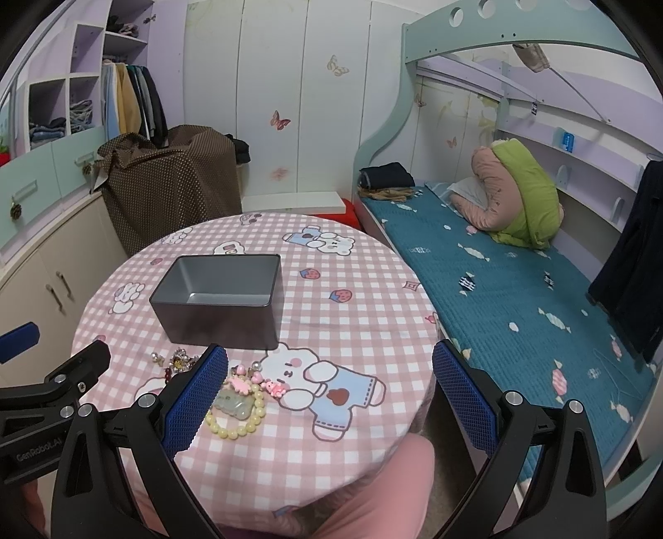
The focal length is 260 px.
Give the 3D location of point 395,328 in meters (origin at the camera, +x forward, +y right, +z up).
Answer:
(0.310, 0.087, -0.066)

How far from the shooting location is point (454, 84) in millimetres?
1265

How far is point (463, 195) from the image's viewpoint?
4.459ft

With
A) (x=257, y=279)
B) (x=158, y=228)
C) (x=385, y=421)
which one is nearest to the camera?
(x=385, y=421)

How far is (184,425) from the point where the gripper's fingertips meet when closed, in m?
0.081

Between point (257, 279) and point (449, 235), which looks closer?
point (257, 279)

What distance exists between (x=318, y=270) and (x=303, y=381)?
0.650 feet

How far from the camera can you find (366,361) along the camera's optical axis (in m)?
0.270

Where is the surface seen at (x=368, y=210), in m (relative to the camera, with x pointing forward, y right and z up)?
(1.432, 0.240, 0.373)

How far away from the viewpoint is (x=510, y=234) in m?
1.132

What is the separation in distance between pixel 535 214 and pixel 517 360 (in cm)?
89.9

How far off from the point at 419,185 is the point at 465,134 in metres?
0.582

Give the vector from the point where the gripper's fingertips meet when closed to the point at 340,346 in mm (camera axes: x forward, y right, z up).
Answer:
(157, 14, -45)

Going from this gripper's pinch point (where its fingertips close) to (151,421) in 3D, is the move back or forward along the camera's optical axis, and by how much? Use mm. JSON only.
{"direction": "back", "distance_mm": 74}

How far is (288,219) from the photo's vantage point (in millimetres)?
557

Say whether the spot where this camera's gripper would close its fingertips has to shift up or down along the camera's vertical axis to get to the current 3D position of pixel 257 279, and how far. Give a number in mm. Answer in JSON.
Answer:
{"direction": "up", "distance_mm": 32}

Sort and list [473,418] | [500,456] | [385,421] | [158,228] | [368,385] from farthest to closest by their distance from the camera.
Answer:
[158,228] > [368,385] > [385,421] > [473,418] > [500,456]

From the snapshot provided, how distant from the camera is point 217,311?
240 millimetres

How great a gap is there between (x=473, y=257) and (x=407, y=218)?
1.381ft

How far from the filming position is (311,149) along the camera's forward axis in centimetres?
152.9

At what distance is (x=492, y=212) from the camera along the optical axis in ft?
3.741

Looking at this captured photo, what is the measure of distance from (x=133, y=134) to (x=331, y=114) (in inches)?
46.22

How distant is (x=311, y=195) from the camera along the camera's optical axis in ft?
5.414

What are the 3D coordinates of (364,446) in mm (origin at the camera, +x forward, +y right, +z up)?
(190, 34, -152)

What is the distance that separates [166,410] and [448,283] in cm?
93.8

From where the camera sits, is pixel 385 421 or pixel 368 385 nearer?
pixel 385 421

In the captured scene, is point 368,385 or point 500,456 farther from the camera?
point 368,385
